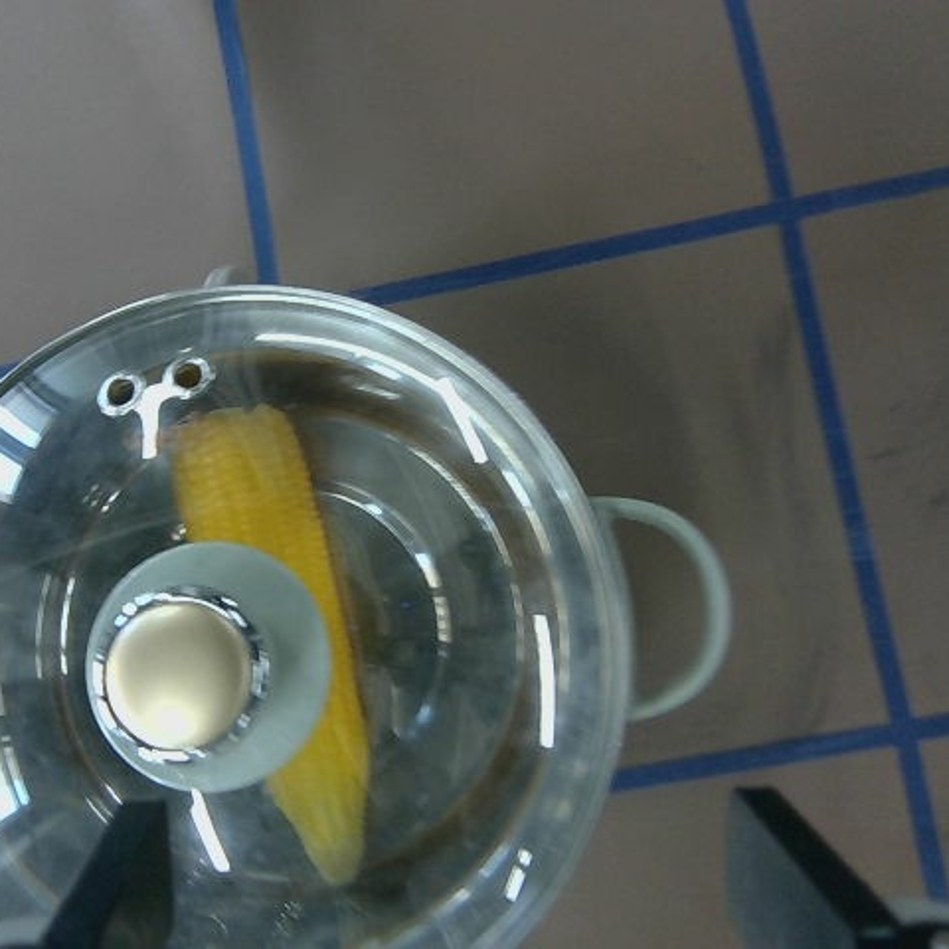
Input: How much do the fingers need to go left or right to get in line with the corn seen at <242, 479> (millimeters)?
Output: left by 59
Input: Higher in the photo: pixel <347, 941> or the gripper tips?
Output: the gripper tips
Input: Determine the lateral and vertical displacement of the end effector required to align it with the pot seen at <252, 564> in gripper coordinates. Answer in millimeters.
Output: left by 46, up by 24
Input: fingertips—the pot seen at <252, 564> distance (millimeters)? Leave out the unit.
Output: 113
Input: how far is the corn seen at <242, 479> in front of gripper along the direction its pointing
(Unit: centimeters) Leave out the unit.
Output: 17.2
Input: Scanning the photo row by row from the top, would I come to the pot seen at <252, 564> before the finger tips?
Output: yes
